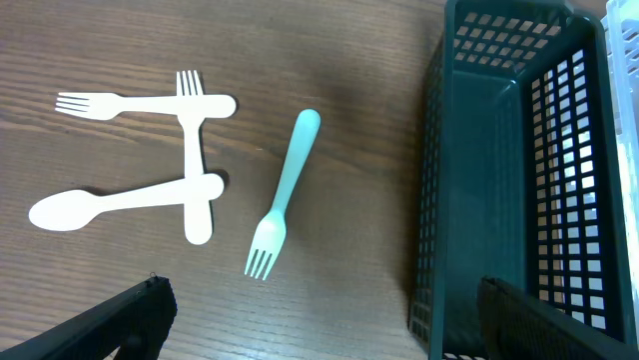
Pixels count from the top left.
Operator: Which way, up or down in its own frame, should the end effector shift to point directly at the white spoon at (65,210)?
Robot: down
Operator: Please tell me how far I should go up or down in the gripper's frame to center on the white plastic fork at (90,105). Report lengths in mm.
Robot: up 3
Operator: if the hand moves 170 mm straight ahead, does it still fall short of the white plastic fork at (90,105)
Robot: Yes
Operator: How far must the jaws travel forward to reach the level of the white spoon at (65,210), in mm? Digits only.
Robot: 160
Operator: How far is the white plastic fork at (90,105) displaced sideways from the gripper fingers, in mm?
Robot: left 216
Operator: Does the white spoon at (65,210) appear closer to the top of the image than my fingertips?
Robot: Yes
